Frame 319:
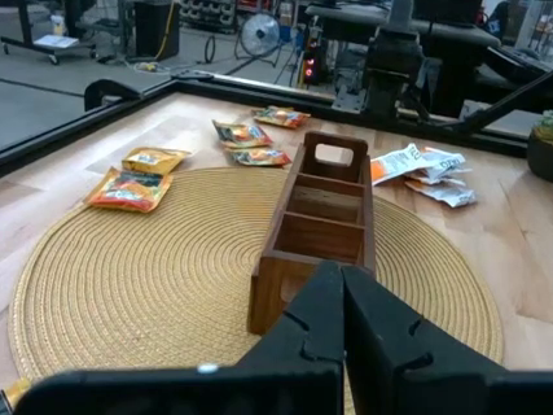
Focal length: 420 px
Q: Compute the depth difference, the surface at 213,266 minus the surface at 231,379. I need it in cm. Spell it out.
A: Thirty-one centimetres.
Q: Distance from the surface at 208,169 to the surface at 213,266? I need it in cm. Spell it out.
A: Eighteen centimetres.
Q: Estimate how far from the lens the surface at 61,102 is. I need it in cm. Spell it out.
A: Two hundred ninety-seven centimetres.
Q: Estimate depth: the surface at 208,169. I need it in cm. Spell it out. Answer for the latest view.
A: Fifty centimetres.
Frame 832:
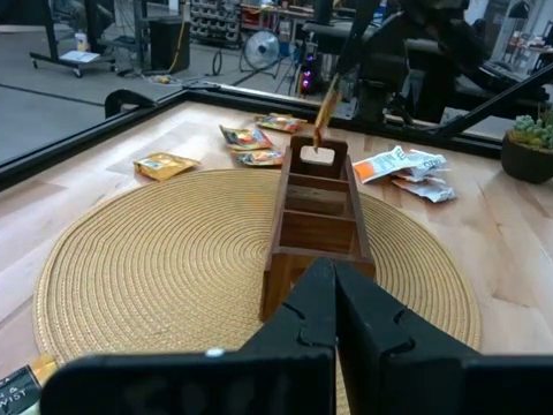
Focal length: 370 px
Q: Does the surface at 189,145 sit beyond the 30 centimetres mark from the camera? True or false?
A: True.
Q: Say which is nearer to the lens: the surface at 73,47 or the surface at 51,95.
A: The surface at 51,95.
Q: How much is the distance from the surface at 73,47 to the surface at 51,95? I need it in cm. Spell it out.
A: Ninety-one centimetres.
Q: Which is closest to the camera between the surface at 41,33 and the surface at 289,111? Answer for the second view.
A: The surface at 289,111.
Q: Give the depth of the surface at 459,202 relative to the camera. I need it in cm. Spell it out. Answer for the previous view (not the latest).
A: Forty-nine centimetres.
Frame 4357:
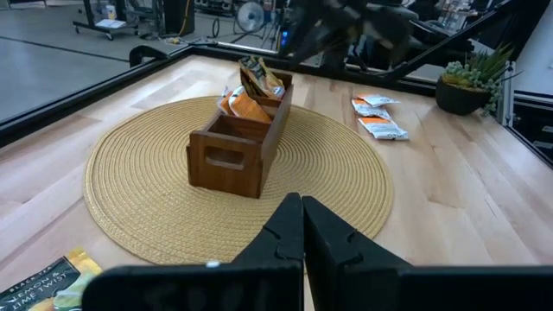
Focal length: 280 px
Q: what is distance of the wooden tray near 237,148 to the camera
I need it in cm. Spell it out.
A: Twenty-seven centimetres.
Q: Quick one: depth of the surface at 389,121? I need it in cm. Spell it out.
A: Fifty centimetres.
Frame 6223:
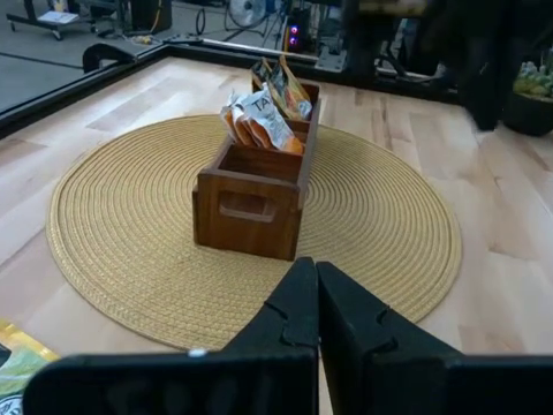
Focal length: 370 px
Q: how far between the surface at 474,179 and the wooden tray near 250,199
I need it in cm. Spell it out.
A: Twenty-nine centimetres.
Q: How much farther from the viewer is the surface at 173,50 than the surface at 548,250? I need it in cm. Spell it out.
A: Thirty-four centimetres.
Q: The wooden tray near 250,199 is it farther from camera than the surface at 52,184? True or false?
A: False.
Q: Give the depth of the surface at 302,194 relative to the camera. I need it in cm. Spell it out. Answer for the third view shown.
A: Thirty-one centimetres.
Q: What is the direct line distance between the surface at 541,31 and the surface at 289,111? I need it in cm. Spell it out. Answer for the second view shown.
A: Three hundred fourteen centimetres.
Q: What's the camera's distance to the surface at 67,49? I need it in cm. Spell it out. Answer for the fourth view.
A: Two hundred seventy-nine centimetres.
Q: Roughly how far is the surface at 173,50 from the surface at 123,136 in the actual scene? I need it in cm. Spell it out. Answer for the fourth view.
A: Thirty-three centimetres.
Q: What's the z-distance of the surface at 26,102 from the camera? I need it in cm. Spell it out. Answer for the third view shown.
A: One hundred eighty-two centimetres.
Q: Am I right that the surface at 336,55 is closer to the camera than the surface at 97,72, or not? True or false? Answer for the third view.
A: True.
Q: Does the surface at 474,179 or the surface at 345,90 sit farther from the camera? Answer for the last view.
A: The surface at 345,90.
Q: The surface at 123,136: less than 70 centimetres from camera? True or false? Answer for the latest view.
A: True.
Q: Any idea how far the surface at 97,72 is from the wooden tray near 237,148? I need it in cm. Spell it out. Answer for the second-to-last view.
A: Two hundred sixty-four centimetres.
